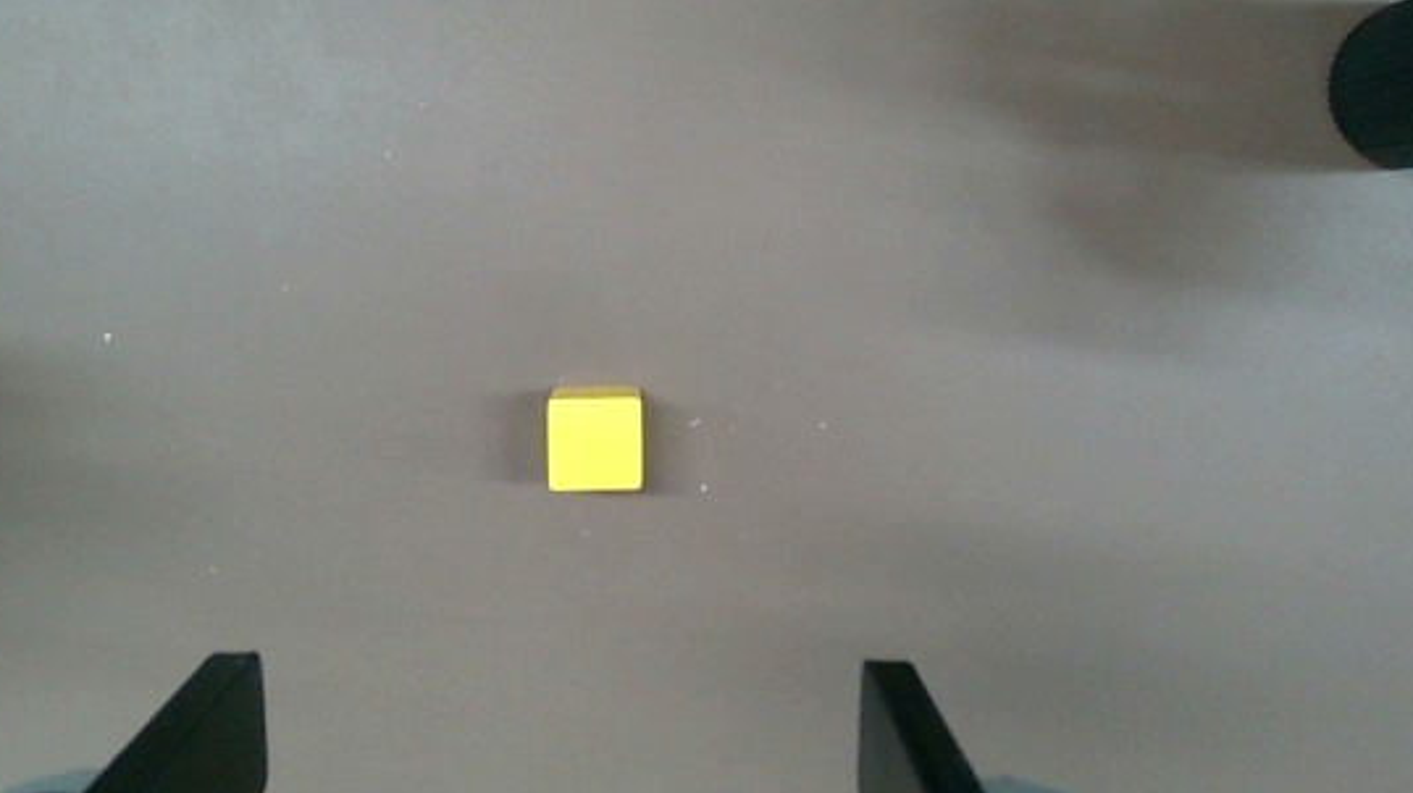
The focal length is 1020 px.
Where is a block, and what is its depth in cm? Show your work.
Position in the image: (594, 439)
Opposite edges: (596, 387), (596, 492)
Span in pixels = 492 - 387 = 105 px
Physical span ≈ 5.6 cm
Depth = focal length * physical span / span in pixels = 1020 * 5.6 / 105 = 54.4 cm
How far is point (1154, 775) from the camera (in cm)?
60.6
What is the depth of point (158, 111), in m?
0.577
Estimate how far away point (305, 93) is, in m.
0.577
